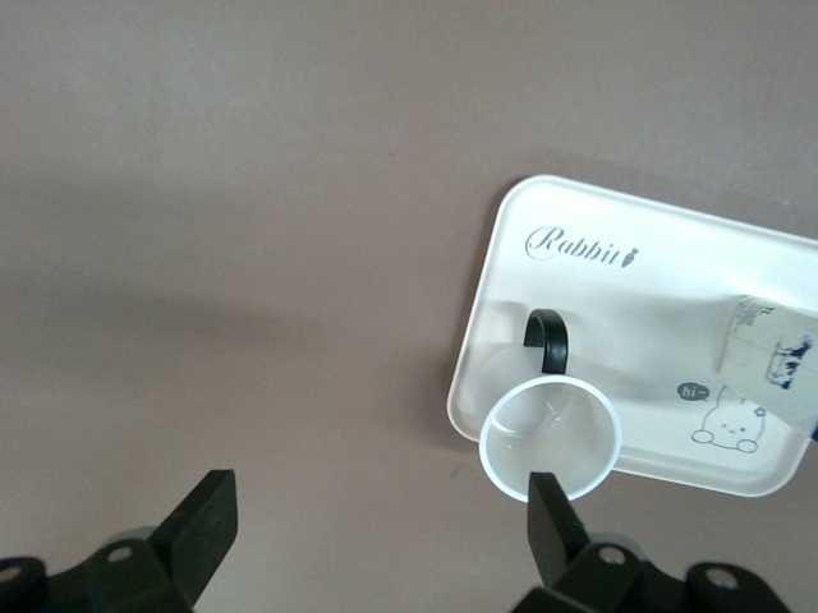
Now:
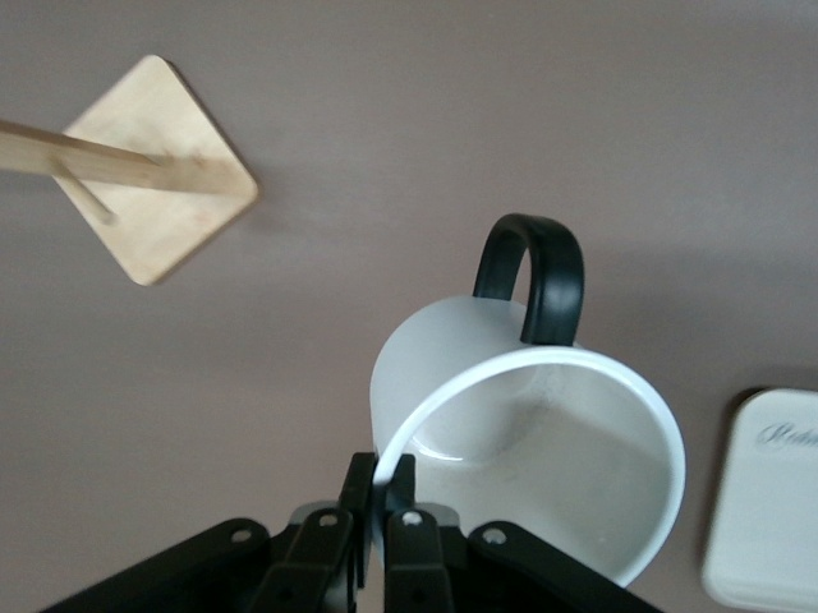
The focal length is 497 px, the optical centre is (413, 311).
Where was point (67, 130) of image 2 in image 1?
out of view
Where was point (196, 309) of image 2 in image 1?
out of view
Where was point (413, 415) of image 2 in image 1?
moved
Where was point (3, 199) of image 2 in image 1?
out of view
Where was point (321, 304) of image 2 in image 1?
out of view
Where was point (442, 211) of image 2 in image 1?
out of view
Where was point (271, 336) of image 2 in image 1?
out of view
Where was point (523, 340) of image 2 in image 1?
moved
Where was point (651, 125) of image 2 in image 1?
out of view
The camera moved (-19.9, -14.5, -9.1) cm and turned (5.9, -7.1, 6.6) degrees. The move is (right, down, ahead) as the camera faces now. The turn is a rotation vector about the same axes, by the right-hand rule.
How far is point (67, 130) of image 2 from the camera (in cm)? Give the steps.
Match in image 1: out of view, so can't triangulate
Depth ≈ 48.4 cm
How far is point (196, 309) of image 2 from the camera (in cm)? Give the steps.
Match in image 1: out of view, so can't triangulate
Depth ≈ 50.1 cm
